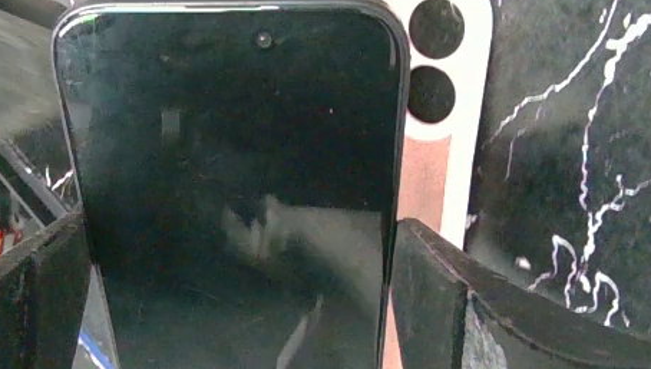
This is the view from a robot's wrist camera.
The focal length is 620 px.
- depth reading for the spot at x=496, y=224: 17.2 cm
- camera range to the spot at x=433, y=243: 12.6 cm
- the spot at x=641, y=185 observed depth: 14.9 cm
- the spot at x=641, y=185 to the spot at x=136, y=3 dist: 11.9 cm
